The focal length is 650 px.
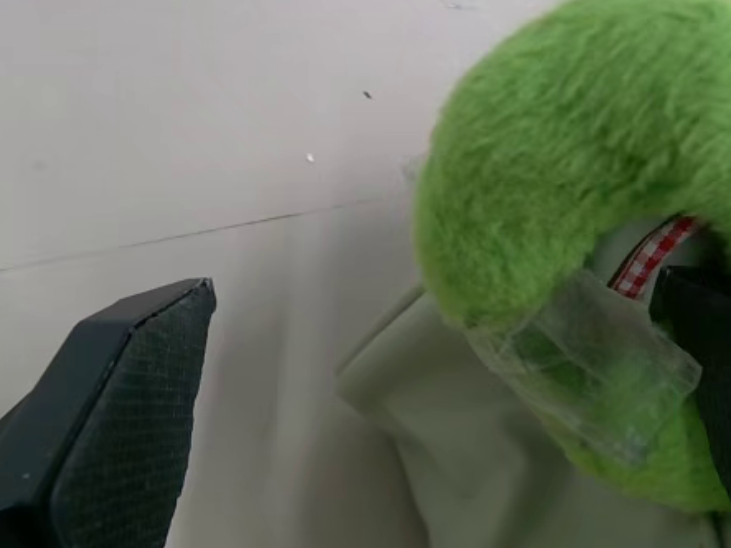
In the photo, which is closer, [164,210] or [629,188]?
[629,188]

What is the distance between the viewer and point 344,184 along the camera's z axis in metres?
0.238

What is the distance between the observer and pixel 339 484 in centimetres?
16.0

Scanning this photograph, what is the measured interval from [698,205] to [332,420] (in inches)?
4.47

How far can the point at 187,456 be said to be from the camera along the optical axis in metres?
0.093

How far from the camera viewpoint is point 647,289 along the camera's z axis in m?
0.094

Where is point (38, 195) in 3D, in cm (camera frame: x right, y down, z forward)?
(-8.9, -2.2, 18.0)

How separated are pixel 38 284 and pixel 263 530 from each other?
8.1cm

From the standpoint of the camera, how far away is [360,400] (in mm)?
150

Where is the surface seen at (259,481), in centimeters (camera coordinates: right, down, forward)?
(-2.4, 4.8, 15.2)

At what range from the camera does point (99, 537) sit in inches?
2.56

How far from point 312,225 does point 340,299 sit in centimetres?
3.1

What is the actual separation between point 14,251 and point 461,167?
13.0 centimetres

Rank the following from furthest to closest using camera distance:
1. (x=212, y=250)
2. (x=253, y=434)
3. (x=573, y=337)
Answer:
(x=212, y=250)
(x=253, y=434)
(x=573, y=337)

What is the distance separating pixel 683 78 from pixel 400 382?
87 millimetres

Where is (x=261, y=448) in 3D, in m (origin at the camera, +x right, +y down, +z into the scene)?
(-0.025, 0.041, 0.158)

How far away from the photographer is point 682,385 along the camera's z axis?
90 millimetres

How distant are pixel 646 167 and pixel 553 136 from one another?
13 mm

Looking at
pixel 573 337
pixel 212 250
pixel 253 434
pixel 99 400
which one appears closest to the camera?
pixel 99 400

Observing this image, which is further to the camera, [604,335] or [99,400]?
[604,335]

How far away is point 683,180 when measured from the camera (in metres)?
0.079

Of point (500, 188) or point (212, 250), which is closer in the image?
point (500, 188)

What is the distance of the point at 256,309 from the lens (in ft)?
0.607
